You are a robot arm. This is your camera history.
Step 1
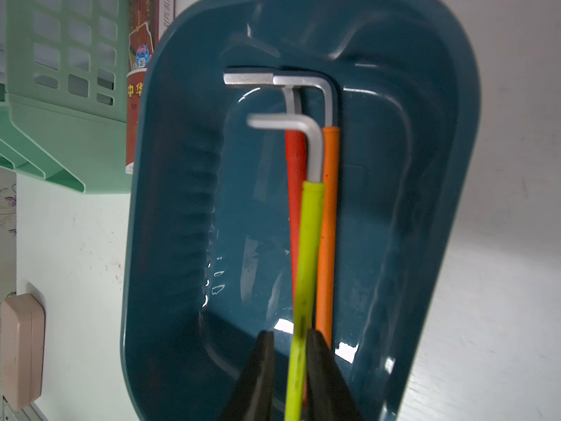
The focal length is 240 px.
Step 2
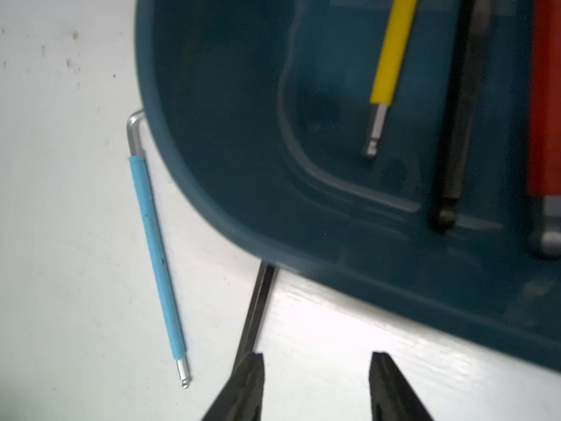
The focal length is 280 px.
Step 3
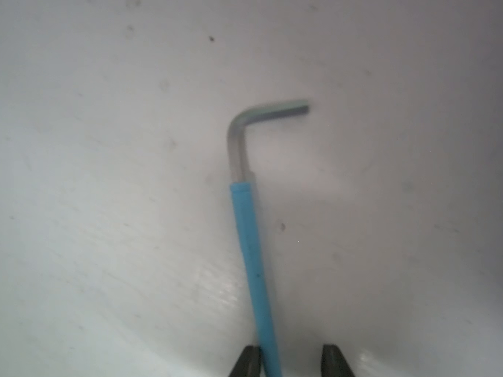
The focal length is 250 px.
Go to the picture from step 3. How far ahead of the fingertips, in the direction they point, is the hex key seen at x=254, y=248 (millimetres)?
12 millimeters.
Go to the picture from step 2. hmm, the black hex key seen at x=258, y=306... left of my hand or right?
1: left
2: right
1
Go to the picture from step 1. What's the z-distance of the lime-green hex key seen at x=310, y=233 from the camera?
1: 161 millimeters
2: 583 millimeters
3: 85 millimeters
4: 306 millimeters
3
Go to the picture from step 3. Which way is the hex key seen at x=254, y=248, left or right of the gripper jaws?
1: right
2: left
2
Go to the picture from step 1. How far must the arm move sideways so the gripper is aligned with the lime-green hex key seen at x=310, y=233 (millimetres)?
Right 9 millimeters.
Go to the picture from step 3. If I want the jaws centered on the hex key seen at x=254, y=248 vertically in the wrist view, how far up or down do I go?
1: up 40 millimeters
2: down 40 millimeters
1
